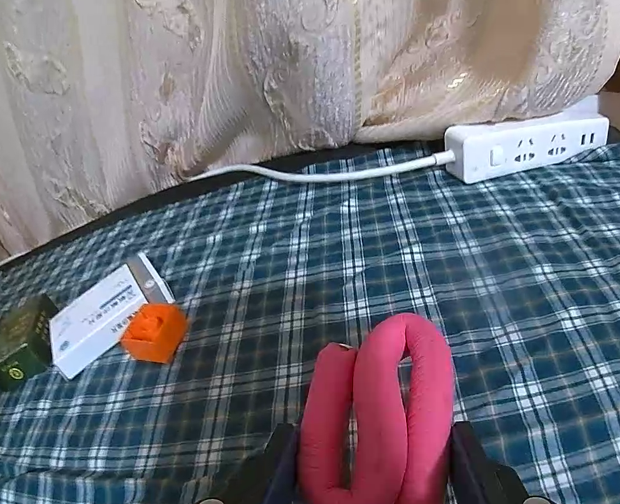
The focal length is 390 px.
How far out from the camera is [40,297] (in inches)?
11.18

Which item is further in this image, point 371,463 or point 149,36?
point 149,36

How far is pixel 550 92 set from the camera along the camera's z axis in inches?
10.22

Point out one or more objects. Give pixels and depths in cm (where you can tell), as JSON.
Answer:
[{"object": "dark green box", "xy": [18, 351]}, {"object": "folded pink foam roller", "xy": [378, 424], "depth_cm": 10.2}, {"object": "white box", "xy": [104, 322], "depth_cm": 24.3}, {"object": "plaid cloth", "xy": [598, 329], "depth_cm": 16.1}, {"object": "white power strip", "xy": [531, 150], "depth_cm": 30.3}, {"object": "orange brick", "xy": [155, 332], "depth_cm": 21.9}]

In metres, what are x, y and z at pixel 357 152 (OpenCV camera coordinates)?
(0.045, -0.102, 0.391)

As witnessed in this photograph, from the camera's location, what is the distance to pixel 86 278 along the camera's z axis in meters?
0.349

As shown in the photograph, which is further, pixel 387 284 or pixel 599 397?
pixel 387 284

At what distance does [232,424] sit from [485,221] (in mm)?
211

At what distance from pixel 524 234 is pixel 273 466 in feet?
0.745

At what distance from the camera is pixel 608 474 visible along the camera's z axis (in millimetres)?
103

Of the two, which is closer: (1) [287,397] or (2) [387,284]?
(1) [287,397]

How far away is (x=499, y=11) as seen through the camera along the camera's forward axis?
0.930ft

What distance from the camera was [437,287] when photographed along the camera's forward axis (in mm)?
216

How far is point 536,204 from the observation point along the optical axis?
26.5 centimetres

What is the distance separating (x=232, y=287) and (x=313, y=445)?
0.175 m

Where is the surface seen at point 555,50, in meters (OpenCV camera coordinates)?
(0.171, -0.165, 0.228)

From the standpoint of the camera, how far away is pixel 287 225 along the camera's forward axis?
1.034 ft

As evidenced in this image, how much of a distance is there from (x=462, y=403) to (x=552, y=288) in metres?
0.095
